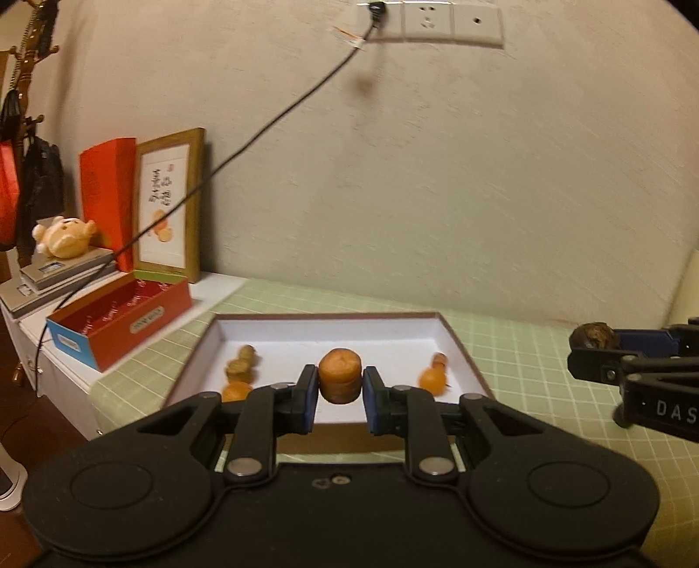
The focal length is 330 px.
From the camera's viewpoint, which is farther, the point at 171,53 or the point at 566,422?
the point at 171,53

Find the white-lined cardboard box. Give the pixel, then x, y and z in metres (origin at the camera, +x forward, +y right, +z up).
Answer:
(463,352), at (0.373, 0.147, -0.070)

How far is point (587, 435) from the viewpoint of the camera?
0.269 metres

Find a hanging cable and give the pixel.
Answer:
(262, 131)

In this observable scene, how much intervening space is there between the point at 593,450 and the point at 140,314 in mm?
535

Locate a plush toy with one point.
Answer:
[64, 236]

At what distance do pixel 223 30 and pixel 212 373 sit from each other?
2.352ft

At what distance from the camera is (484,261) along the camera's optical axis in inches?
21.11

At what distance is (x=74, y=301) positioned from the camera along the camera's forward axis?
446 mm

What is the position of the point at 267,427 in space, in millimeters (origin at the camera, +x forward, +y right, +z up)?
(77, -19, -34)

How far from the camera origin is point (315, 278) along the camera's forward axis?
2.188 feet

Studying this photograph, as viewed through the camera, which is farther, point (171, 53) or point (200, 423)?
point (171, 53)

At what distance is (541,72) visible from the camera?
1.220 feet

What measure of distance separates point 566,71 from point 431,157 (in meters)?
0.310

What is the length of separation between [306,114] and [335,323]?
0.395 metres

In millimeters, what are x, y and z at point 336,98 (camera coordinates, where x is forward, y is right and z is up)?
(515, -11, 356)

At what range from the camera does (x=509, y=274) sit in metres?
0.527

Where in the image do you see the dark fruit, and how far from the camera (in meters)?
(593, 335), 0.151 meters

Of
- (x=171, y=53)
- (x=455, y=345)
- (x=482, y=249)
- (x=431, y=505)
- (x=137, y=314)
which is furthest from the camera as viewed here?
(x=171, y=53)

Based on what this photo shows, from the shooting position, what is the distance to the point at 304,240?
64.4cm

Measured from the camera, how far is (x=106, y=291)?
523 mm
